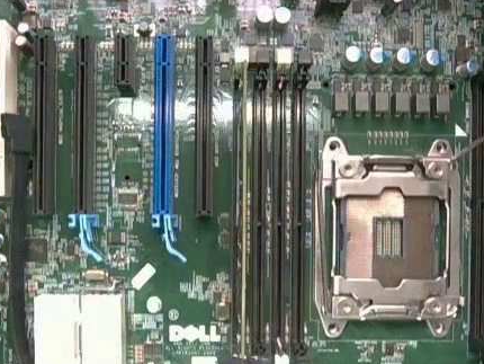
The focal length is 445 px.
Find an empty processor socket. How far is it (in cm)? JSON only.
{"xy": [393, 237], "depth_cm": 22.9}
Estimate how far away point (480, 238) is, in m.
0.226
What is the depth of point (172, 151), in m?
0.226
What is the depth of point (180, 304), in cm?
23.0
